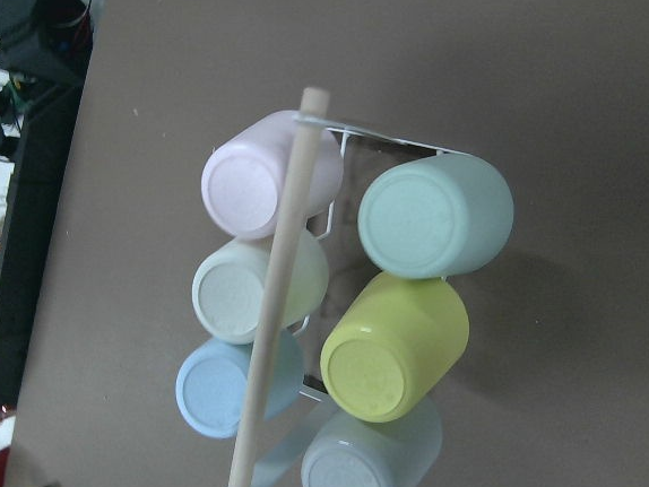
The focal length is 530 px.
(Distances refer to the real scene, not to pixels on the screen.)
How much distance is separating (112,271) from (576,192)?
478mm

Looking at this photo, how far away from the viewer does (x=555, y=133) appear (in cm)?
33.8

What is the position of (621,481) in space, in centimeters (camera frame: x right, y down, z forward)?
(21.5, 17.3, 38.2)

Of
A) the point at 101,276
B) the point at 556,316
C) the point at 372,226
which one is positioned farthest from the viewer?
the point at 101,276

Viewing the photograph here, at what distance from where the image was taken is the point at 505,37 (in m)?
0.336

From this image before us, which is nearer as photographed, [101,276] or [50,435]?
[101,276]

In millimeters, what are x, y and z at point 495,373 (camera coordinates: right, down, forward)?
(131, 100, 405)

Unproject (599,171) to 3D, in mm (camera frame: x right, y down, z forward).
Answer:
(171, -45, 332)

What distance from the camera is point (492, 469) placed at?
43.0 centimetres

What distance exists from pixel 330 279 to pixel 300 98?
0.151 meters

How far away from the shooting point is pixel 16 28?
539 millimetres

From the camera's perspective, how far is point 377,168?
0.400 m

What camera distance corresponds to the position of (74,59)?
0.536 meters

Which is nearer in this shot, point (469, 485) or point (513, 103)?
point (513, 103)

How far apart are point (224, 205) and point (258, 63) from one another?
16.1 cm

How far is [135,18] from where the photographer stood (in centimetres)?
46.9

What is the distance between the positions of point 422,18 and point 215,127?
198 mm

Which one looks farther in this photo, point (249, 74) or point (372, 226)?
point (249, 74)

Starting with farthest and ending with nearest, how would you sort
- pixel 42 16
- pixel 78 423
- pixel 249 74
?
pixel 78 423
pixel 42 16
pixel 249 74

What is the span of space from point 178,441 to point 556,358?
1.464 ft

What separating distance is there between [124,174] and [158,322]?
0.165 m

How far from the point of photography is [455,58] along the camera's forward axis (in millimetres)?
353

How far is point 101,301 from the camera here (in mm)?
618
